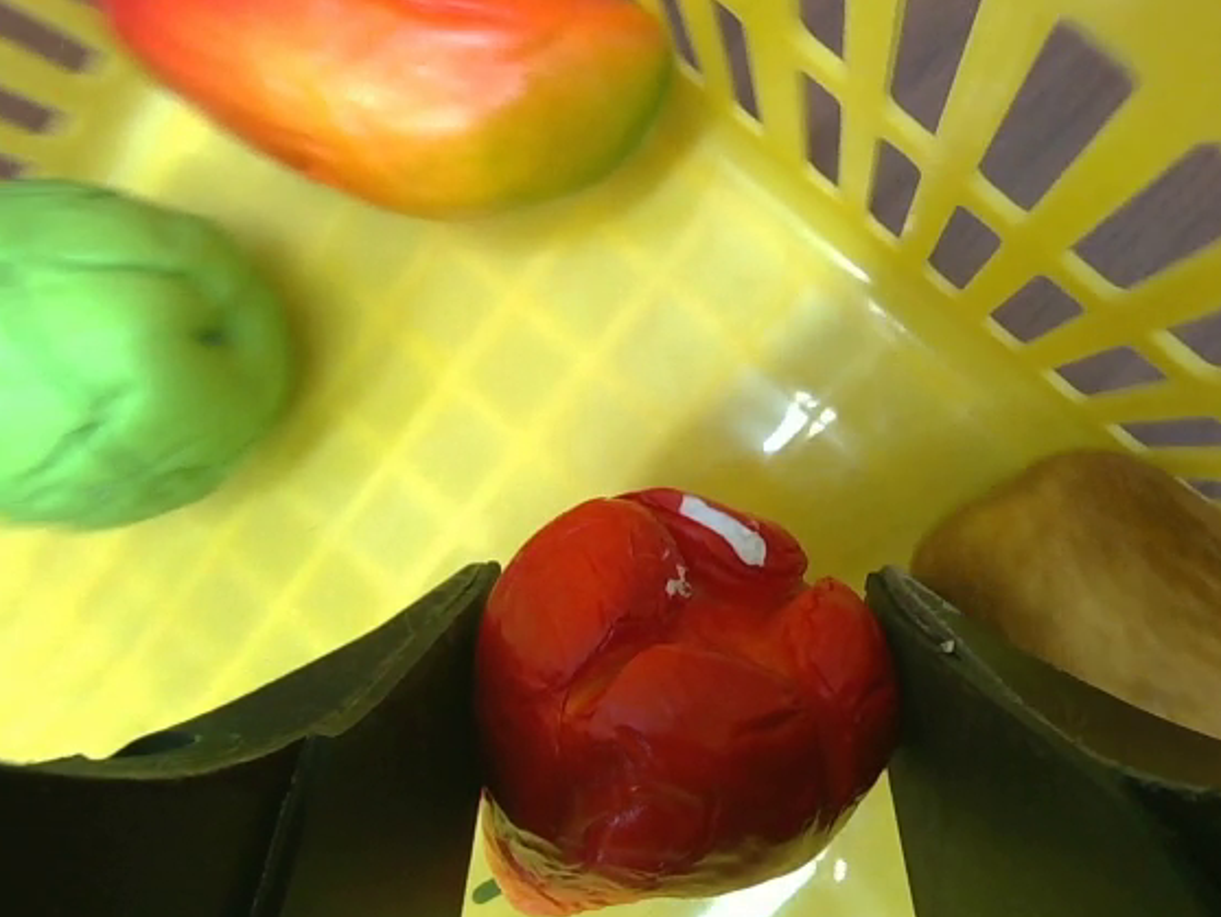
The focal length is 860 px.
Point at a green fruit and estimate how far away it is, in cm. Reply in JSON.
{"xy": [108, 349], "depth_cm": 14.4}
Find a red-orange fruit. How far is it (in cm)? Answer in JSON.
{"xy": [381, 64], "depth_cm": 13.8}
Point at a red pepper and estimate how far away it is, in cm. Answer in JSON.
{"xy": [677, 699], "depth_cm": 9.9}
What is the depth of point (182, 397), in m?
0.154
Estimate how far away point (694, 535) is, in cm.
11.7
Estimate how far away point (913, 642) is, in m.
0.117
